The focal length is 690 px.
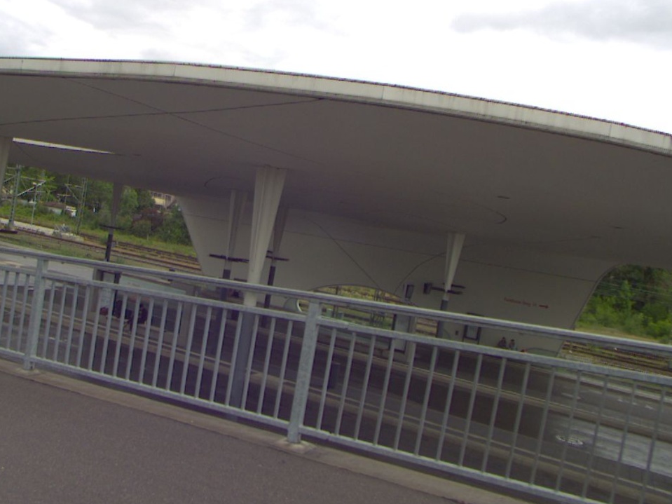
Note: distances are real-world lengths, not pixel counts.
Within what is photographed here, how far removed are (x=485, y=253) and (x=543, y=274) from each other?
3436 millimetres

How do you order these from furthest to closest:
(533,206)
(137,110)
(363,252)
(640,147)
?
(363,252), (533,206), (137,110), (640,147)

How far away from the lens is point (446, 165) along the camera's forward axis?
13.0 metres

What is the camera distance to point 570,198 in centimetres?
1429

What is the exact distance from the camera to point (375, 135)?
12.0 meters

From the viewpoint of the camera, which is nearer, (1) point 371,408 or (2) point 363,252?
(1) point 371,408

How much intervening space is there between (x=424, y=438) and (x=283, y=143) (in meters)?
12.7

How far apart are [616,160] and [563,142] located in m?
1.12

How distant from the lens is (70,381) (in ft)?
66.2

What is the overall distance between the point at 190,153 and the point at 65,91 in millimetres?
3576

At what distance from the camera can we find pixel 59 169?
3510cm

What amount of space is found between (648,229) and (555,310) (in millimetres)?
27315

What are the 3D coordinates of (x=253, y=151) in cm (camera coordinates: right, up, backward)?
(-168, 195, -1392)

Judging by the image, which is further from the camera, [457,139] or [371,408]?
[371,408]

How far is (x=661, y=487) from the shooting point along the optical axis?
2182cm

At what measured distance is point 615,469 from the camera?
23090mm

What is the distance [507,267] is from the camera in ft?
146

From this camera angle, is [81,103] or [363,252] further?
[363,252]

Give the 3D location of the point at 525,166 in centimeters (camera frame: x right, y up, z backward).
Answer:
(316, 140, -1270)

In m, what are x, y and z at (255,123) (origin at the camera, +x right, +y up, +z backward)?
(-1.46, 2.21, -12.34)

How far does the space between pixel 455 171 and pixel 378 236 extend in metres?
34.0

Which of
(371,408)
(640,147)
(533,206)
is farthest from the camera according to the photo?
(371,408)

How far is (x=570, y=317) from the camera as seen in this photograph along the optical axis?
4338 centimetres
